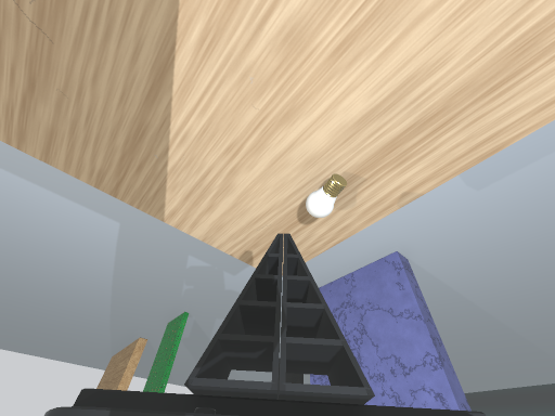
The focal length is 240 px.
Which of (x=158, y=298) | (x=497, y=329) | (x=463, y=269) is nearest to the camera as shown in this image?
(x=463, y=269)

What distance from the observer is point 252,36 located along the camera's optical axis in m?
0.116

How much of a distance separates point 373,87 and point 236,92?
0.245 ft

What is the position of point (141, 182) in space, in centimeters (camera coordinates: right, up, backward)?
(-10.3, 1.9, -18.2)

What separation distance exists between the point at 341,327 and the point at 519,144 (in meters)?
1.027

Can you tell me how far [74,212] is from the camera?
3.642 feet

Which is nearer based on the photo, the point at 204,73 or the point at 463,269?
the point at 204,73

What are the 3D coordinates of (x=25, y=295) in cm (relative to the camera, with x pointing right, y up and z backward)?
(-181.1, -62.7, -172.7)

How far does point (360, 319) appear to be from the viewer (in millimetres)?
1156

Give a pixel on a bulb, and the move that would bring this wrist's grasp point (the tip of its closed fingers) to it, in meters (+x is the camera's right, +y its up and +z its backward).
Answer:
(325, 197), offset (0.030, 0.024, -0.044)

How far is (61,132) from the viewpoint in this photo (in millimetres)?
156

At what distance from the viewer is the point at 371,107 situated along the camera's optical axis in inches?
5.39

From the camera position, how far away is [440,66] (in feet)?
0.399

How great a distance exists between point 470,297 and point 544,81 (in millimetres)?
1815

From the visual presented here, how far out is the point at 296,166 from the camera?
0.166 m

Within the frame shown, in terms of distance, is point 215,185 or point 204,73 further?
point 215,185

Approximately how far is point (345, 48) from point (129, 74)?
114 millimetres

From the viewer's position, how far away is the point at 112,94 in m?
0.138
